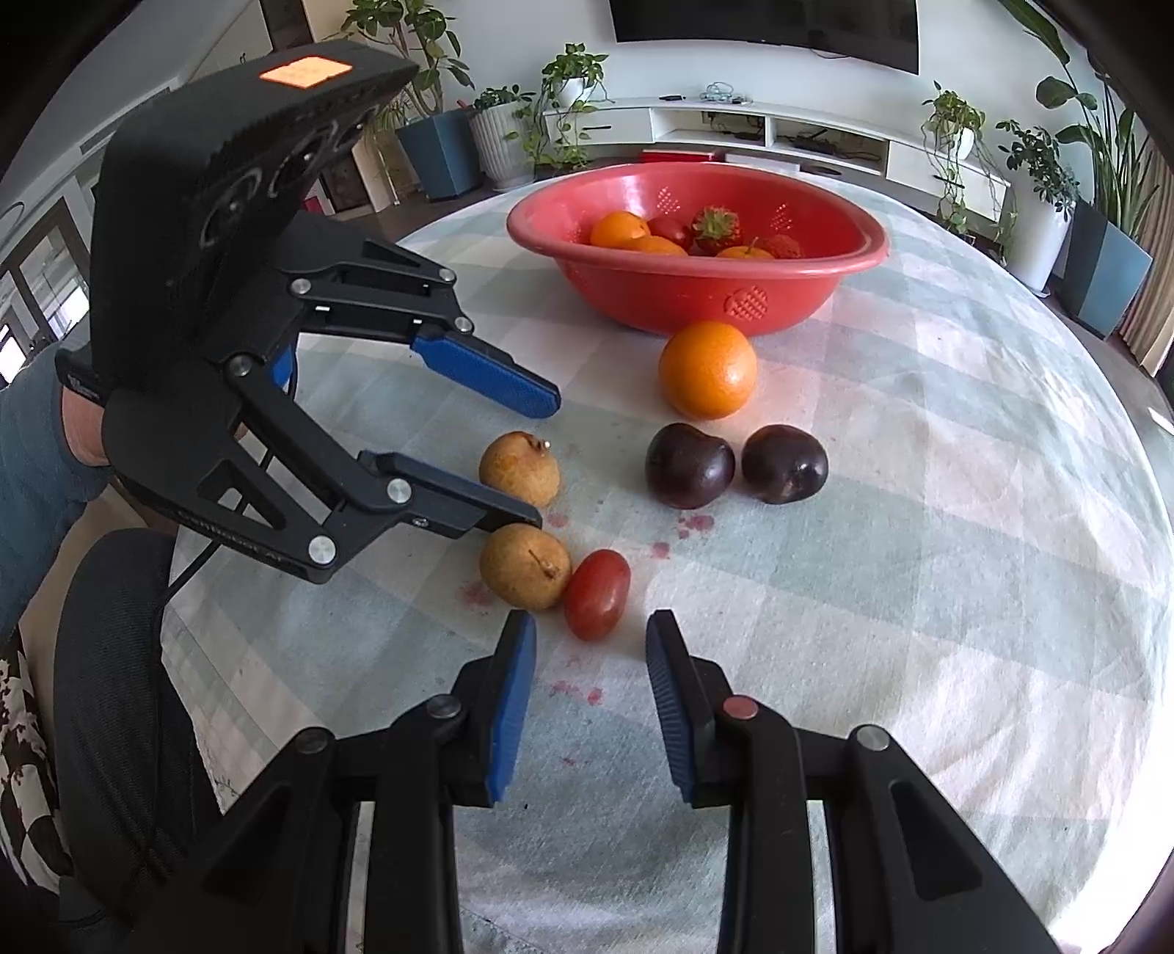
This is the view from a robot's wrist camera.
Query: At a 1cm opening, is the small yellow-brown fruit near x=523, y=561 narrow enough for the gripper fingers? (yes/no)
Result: no
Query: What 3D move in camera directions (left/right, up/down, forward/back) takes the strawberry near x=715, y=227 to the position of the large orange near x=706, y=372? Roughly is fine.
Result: left 4cm, down 12cm and back 8cm
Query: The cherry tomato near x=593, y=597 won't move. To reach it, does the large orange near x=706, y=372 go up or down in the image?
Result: down
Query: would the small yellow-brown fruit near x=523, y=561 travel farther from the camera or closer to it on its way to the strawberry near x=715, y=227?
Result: farther
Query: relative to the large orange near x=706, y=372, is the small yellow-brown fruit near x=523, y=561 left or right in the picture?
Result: left
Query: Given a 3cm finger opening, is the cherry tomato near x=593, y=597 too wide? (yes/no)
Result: no
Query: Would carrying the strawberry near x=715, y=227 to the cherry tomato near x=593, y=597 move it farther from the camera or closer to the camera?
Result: closer
